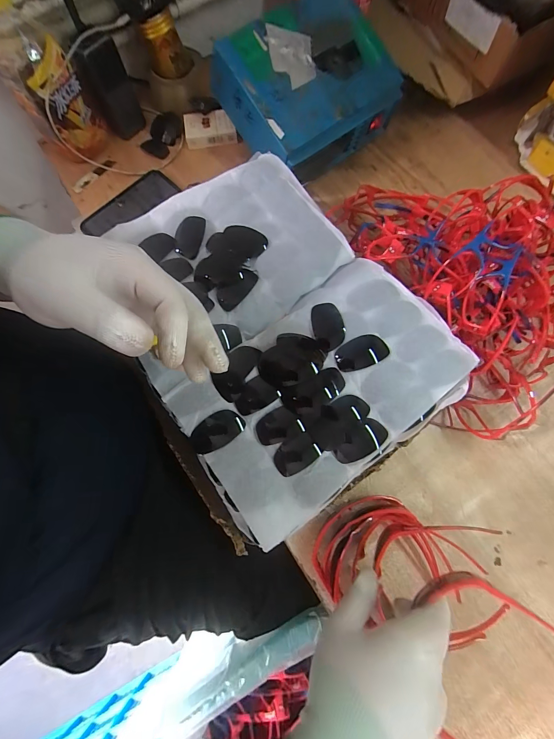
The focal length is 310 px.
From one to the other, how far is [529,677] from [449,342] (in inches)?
15.37

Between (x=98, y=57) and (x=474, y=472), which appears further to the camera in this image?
(x=98, y=57)

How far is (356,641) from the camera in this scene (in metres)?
0.25

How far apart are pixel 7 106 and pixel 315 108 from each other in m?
0.48

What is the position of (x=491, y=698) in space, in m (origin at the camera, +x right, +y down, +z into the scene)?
(0.239, 0.365, 0.344)

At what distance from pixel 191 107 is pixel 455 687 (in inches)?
36.13

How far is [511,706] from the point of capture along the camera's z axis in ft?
1.12

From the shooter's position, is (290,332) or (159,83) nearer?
(290,332)

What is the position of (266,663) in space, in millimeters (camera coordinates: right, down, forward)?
(-14, 364, 384)

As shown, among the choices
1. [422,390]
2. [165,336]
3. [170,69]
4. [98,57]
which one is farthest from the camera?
[170,69]

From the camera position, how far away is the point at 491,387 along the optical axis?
1.425 ft

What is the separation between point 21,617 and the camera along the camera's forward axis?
0.897ft

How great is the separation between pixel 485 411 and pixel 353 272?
273 mm

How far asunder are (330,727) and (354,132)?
0.69m

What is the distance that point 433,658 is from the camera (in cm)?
24.1

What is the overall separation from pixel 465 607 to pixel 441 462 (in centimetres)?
16.6

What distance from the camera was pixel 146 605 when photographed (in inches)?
13.90

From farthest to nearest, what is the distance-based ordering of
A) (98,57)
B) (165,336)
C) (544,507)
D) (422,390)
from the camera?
(98,57), (544,507), (422,390), (165,336)

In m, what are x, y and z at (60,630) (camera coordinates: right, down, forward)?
(-0.222, 0.268, 0.318)

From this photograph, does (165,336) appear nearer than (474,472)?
Yes

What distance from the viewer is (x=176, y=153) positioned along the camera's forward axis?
0.56 metres

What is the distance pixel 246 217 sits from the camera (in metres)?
0.37

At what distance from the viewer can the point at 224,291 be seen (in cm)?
35.9
